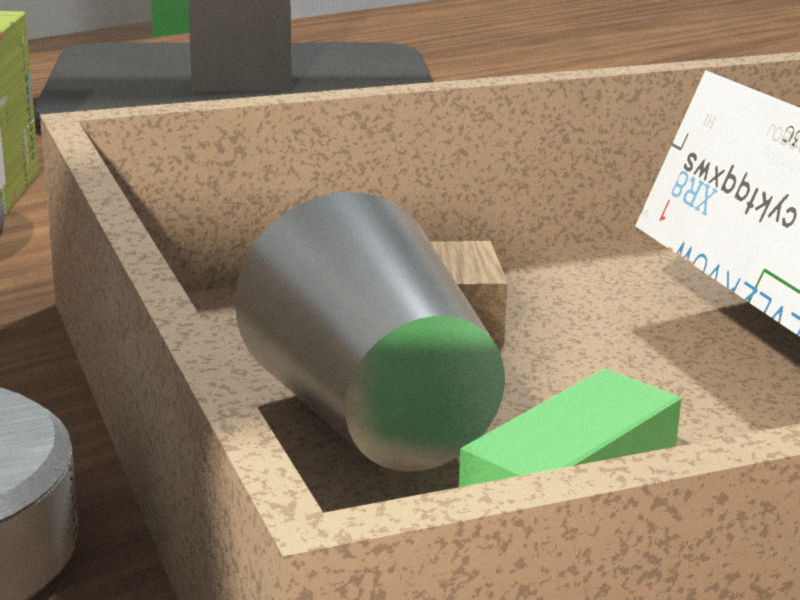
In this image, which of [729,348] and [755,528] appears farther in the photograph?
[729,348]

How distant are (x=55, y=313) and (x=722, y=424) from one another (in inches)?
9.81

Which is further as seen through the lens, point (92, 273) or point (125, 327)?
point (92, 273)

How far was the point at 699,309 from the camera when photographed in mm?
550

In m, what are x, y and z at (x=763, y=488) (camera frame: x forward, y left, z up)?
(0.303, -0.077, -0.040)

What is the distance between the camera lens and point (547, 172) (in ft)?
1.95

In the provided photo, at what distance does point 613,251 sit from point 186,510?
0.30 meters

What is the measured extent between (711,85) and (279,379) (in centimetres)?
19.0

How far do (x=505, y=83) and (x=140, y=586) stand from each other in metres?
0.27

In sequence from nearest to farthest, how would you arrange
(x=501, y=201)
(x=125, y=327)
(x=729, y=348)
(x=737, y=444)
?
1. (x=737, y=444)
2. (x=125, y=327)
3. (x=729, y=348)
4. (x=501, y=201)

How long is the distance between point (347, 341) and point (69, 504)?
8.7 centimetres

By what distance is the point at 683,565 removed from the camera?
11.92 inches

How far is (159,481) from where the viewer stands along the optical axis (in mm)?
380

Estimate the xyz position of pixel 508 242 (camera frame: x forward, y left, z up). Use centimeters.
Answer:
(60.0, -4.5, 2.4)

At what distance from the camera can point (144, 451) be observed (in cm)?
39.7

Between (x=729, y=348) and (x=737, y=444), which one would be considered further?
(x=729, y=348)

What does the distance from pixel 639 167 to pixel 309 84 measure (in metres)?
0.26

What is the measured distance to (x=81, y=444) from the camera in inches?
17.75

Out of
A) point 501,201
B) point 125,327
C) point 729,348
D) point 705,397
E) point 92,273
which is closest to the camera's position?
point 125,327

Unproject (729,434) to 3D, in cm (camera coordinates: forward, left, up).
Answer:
(45.9, -10.6, -4.3)

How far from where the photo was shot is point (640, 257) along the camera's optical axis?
598 millimetres

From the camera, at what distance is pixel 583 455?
36.8cm

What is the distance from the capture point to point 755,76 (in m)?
0.61
